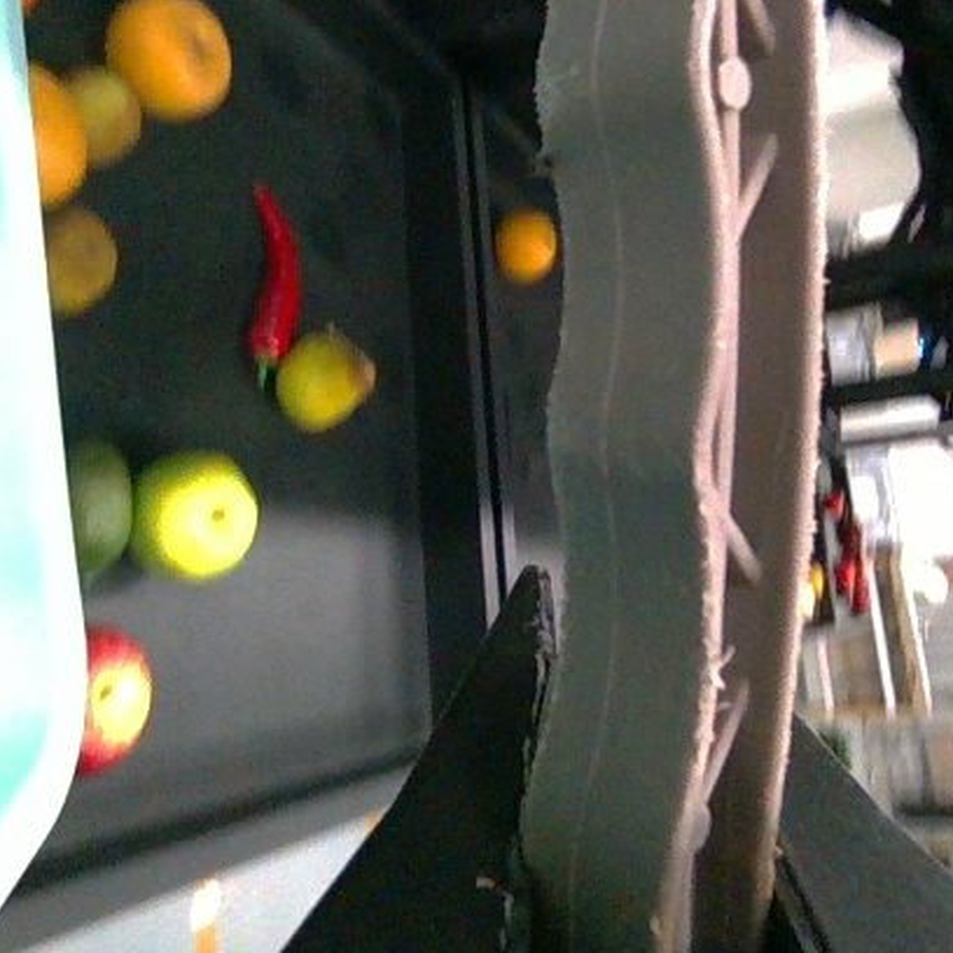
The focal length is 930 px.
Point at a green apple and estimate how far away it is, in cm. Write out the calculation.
Pixel: (195, 526)
Endpoints: (188, 580), (202, 453)
Span in pixels = sqrt((202 - 188)**2 + (580 - 453)**2) = 128 px
Physical span ~ 8.1 cm
Distance from the camera = focal length * physical span / span in pixels = 930 * 8.1 / 128 = 58.9 cm
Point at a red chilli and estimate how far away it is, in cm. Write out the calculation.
Pixel: (272, 332)
Endpoints: (271, 370), (279, 205)
Span in pixels = sqrt((279 - 271)**2 + (370 - 205)**2) = 165 px
Physical span ~ 13.8 cm
Distance from the camera = focal length * physical span / span in pixels = 930 * 13.8 / 165 = 77.8 cm
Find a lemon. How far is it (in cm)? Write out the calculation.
Pixel: (323, 379)
Endpoints: (287, 415), (356, 346)
Span in pixels = sqrt((356 - 287)**2 + (415 - 346)**2) = 98 px
Physical span ~ 8.4 cm
Distance from the camera = focal length * physical span / span in pixels = 930 * 8.4 / 98 = 79.7 cm
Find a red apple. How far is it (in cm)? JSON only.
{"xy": [117, 713], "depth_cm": 48.5}
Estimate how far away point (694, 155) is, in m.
0.06
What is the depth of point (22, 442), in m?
0.22
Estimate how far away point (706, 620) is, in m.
0.06
